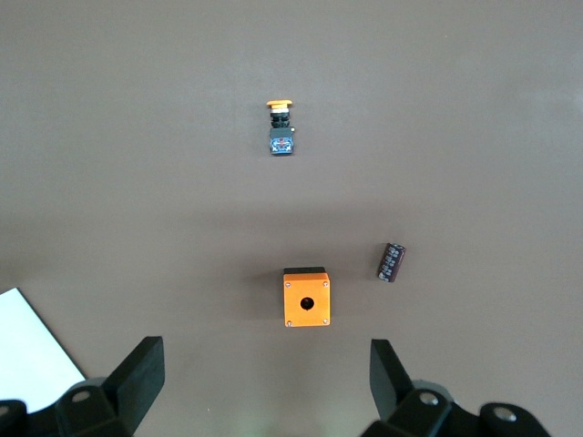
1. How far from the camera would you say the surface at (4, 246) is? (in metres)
0.582
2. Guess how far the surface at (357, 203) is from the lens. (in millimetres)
589
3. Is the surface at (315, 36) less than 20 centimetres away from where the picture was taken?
Nope
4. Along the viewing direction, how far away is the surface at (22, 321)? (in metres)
0.575
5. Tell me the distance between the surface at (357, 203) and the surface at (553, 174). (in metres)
0.336
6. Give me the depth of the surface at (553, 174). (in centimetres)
59.0
